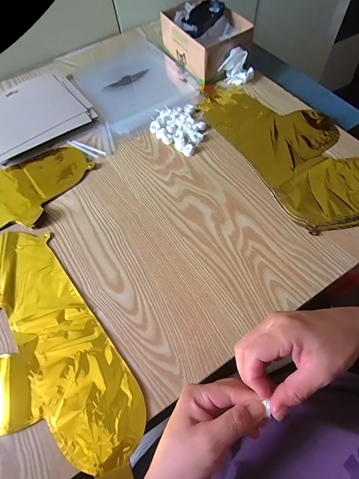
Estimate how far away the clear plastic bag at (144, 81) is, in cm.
56.9
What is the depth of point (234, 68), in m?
0.503
